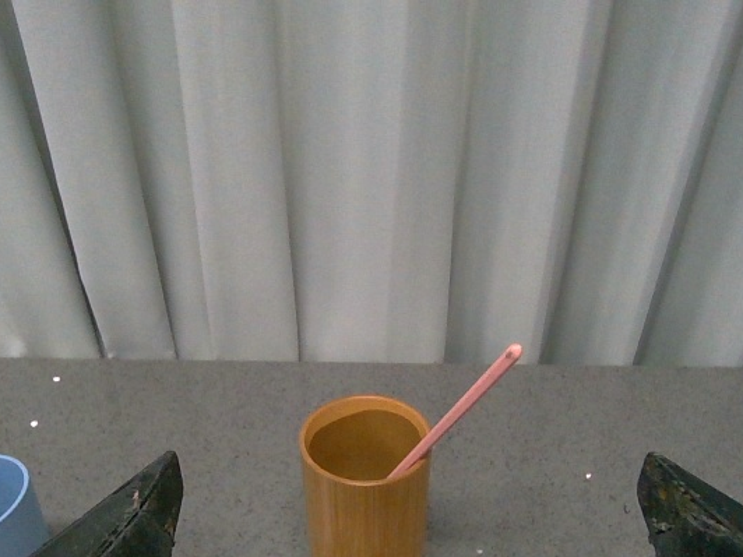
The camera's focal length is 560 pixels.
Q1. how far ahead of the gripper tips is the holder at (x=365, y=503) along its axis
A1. The remaining forward travel before the fingers are even with the holder at (x=365, y=503) is 15.3 cm.

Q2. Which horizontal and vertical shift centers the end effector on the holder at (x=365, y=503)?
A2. To line the gripper up with the holder at (x=365, y=503), it should move 0.2 cm left and 16.9 cm down.

